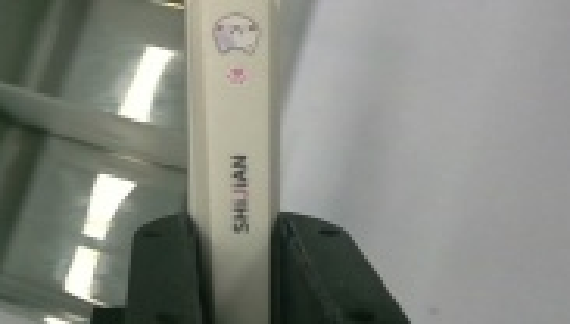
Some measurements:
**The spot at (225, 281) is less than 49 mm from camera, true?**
no

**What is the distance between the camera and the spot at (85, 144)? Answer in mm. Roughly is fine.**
198 mm

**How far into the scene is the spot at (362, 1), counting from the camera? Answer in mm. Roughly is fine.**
209 mm

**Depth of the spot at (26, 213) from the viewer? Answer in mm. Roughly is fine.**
192 mm

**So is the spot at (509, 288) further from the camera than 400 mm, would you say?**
no

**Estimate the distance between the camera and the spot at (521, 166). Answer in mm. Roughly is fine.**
200 mm

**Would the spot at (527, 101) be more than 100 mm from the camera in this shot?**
yes

